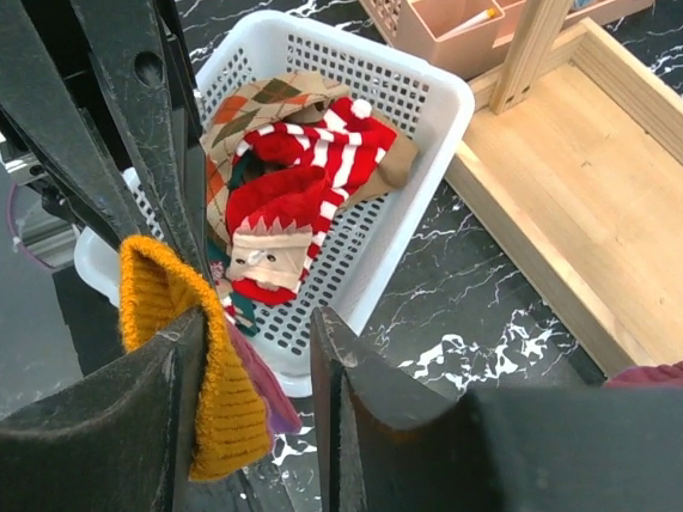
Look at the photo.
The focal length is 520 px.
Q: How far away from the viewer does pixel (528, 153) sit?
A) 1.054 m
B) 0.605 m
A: B)
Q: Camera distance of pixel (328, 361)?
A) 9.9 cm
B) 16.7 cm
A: A)
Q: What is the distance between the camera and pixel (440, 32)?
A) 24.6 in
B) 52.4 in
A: A)
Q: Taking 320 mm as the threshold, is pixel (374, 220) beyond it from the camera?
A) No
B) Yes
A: B)
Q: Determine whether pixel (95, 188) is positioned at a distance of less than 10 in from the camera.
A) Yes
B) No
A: A)
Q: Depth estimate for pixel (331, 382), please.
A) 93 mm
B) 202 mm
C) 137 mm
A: A)
